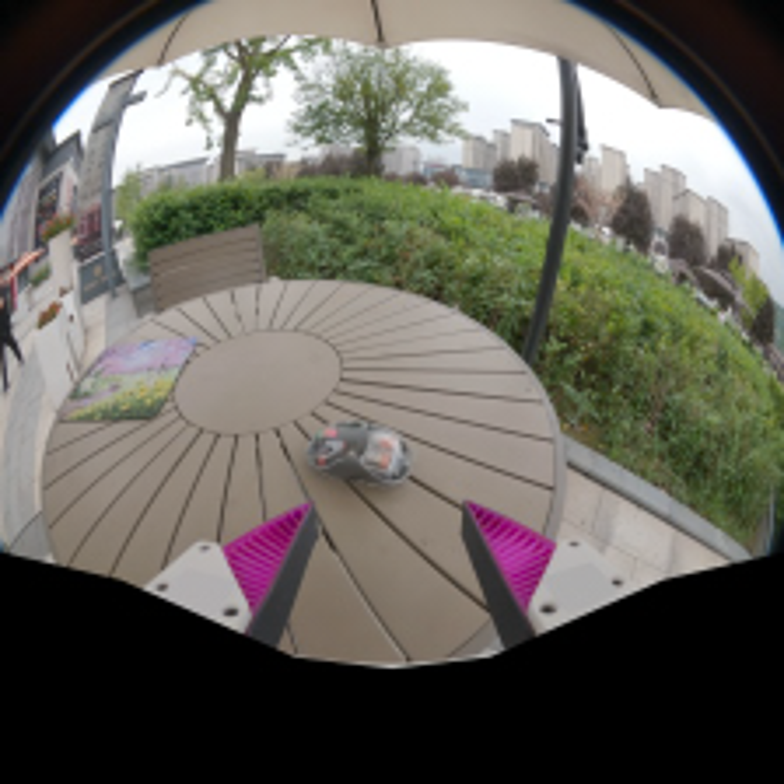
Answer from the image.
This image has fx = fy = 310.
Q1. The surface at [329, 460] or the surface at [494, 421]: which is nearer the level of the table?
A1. surface at [494, 421]

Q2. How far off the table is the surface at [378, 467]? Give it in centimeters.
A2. 2.5

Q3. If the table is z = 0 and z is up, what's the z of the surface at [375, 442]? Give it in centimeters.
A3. 3.2

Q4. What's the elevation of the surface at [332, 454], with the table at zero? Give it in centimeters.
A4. 2.5

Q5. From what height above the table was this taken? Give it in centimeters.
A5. 24.1

